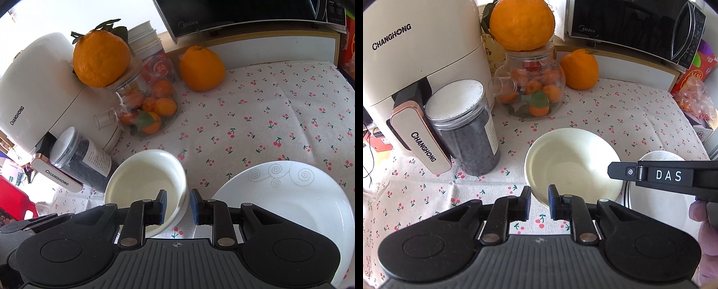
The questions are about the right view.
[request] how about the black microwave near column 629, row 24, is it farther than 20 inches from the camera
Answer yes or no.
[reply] no
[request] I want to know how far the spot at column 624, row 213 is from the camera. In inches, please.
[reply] 3.1 inches
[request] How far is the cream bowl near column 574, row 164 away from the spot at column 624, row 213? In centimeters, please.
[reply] 13.4 centimeters
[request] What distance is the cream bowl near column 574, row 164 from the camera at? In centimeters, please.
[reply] 21.1 centimeters
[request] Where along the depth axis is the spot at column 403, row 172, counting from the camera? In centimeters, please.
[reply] 22.5 centimeters
